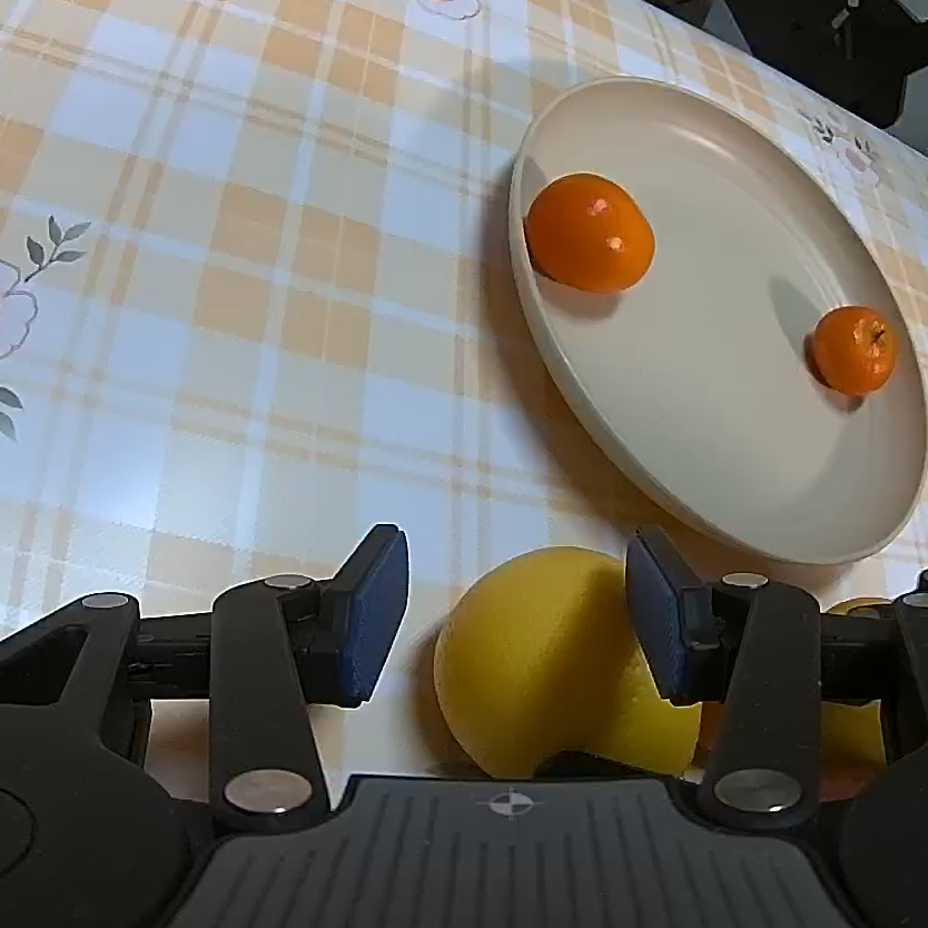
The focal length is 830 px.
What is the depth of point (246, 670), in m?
0.081
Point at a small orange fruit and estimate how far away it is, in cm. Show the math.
Position in the image: (588, 236)
Edges: (528, 212), (652, 254)
Size in the image = sqrt((652 - 528)^2 + (254 - 212)^2) = 131 px
True size ≈ 4.1 cm
Distance from the camera = focal length * true size / size in the image = 830 * 4.1 / 131 = 26.0 cm
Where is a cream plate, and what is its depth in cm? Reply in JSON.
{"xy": [687, 372], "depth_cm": 28.0}
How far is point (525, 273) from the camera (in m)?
0.232
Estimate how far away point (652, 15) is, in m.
0.414
